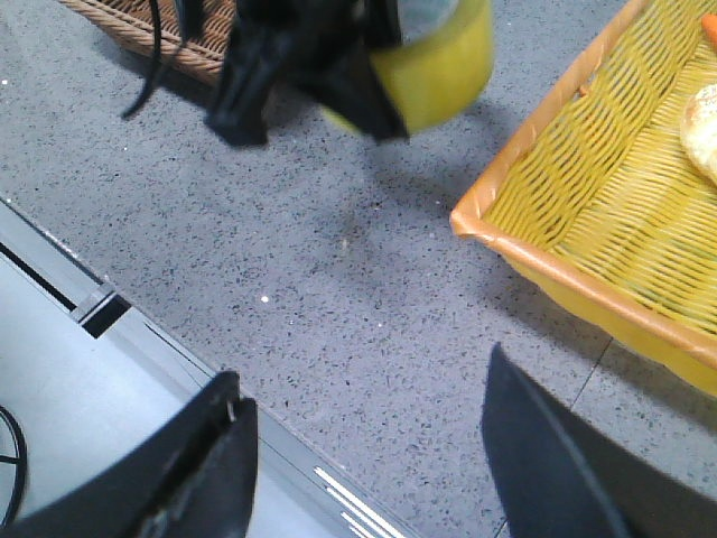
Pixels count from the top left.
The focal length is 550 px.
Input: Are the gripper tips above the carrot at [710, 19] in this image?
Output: no
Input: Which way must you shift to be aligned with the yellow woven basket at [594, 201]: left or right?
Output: right
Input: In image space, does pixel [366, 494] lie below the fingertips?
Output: yes
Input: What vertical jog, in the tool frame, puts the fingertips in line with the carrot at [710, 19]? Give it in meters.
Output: 0.091 up
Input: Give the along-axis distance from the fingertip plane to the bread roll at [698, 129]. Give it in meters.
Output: 0.242
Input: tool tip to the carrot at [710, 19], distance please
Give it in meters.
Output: 0.449
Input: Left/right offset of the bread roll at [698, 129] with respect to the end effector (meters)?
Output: 0.201 to the right
